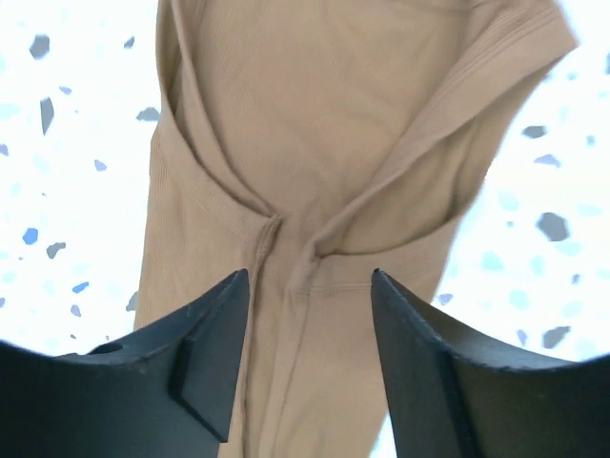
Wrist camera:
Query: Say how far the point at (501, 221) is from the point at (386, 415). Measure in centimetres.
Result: 15.0 cm
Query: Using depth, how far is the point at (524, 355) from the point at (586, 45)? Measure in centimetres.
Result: 22.3 cm
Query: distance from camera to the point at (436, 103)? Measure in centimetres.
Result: 22.0 cm
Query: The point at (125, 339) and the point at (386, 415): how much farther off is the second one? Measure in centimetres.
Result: 17.4 cm
